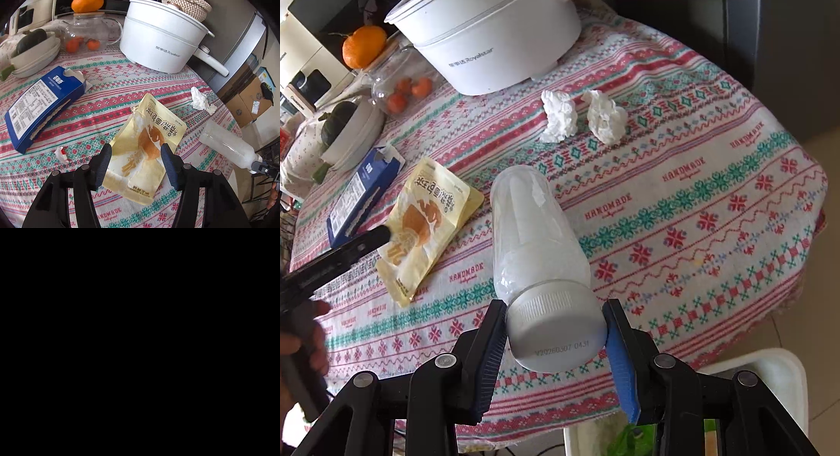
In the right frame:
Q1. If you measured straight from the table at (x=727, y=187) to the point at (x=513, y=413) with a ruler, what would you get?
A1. Around 24.5 cm.

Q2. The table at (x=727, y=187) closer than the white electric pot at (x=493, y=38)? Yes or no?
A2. Yes

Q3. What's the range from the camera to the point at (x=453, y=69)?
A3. Roughly 30.2 cm.

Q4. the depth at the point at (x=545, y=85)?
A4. Roughly 32.4 cm.

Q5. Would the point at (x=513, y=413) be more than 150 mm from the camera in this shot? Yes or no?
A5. Yes

